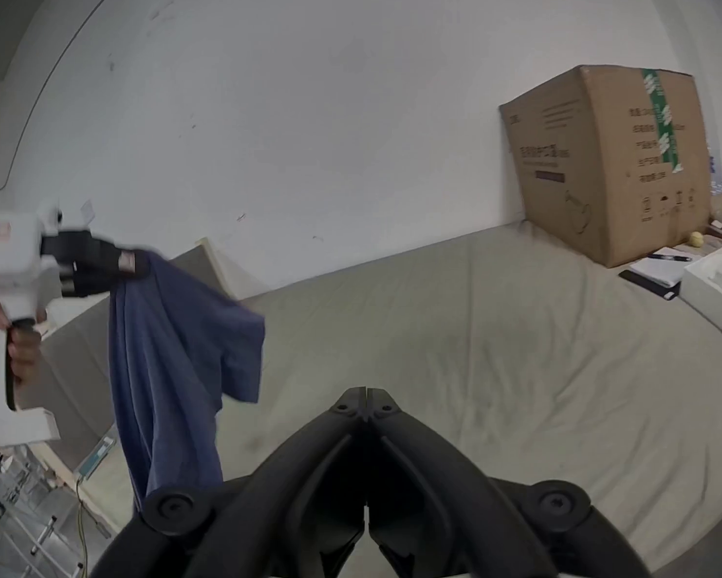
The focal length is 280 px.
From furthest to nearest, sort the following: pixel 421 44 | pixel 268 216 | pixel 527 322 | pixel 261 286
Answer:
pixel 261 286 > pixel 268 216 > pixel 421 44 > pixel 527 322

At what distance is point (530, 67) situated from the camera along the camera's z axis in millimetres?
766

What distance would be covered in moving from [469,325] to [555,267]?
322 mm

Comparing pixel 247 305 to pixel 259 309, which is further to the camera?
pixel 247 305

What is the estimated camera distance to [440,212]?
111.0cm

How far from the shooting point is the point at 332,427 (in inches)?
3.21

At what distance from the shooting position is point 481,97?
0.875 meters

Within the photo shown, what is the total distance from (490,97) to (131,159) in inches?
76.11

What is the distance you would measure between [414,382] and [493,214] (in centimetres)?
91.4

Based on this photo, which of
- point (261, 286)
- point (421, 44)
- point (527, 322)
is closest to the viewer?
point (527, 322)

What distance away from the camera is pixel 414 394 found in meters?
0.441

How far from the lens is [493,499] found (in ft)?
0.150

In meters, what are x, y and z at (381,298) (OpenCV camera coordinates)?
(0.061, 0.029, 0.829)

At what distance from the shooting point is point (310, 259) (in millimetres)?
1277

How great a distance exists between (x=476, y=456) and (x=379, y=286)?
0.667 m

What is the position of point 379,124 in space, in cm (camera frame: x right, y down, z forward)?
(7.6, -66.4, 98.8)

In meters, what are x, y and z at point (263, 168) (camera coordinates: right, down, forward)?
(-0.444, -0.538, 1.125)

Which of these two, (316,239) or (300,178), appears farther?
(316,239)

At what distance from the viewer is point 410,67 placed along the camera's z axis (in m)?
0.866

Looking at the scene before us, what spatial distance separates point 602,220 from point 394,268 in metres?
0.719

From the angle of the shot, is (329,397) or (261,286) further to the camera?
(261,286)

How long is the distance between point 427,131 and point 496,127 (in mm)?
296

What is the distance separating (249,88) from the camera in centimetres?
96.6
